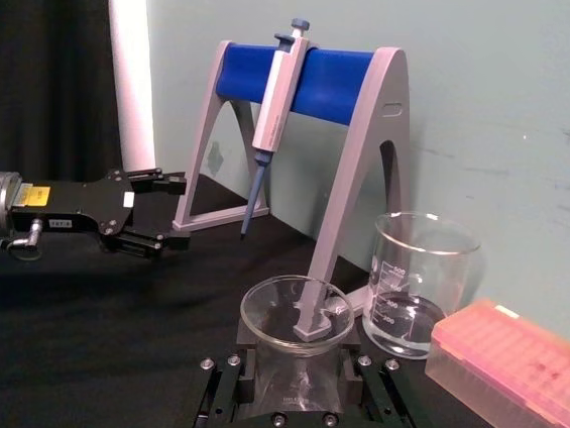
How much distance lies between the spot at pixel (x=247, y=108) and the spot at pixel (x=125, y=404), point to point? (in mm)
425 millimetres
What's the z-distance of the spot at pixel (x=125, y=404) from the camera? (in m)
0.311 metres
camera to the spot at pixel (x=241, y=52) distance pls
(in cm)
50.7 centimetres
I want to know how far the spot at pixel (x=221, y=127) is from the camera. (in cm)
78.7 centimetres
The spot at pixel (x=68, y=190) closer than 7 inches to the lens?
no
